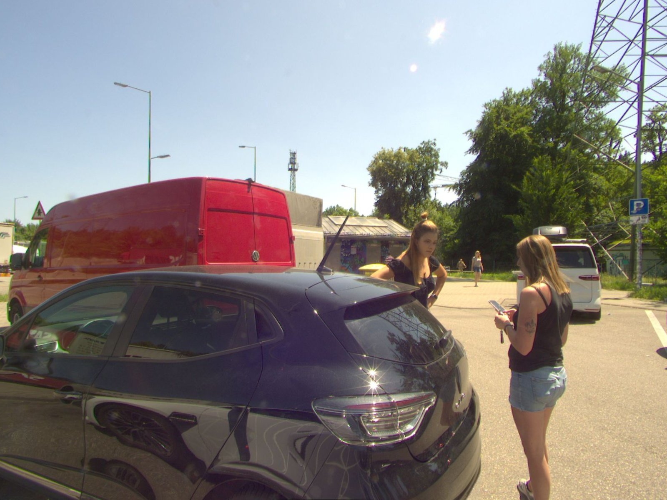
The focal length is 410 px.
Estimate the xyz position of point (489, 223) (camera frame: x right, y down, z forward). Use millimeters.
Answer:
(19646, -3182, 52174)

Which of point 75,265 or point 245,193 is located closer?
point 245,193

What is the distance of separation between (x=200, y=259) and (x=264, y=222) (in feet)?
3.85

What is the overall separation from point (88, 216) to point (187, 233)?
2.67 meters

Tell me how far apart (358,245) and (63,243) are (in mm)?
23818

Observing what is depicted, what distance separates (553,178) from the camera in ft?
106

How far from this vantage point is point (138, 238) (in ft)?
18.1

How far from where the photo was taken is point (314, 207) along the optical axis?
9.38 meters

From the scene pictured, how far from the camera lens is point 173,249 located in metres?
5.08

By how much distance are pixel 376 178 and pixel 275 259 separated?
199 ft

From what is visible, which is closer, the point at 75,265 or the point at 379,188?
the point at 75,265

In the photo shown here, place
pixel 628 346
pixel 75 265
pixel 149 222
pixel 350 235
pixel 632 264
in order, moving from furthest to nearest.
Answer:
pixel 632 264
pixel 350 235
pixel 628 346
pixel 75 265
pixel 149 222

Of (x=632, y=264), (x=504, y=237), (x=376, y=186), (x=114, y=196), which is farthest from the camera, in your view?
(x=376, y=186)

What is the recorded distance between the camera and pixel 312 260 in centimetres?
919

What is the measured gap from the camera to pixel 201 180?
501cm

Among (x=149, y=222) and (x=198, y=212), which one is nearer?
(x=198, y=212)

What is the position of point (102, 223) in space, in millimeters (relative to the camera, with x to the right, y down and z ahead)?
(-3540, -386, 6198)

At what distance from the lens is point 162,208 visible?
17.4 ft

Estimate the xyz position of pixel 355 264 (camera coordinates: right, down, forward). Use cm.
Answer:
(159, 103, 2967)

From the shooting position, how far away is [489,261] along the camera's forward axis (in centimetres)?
5280

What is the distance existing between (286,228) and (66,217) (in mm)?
3980

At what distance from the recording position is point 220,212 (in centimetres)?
513

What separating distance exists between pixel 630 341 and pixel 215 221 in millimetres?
7499
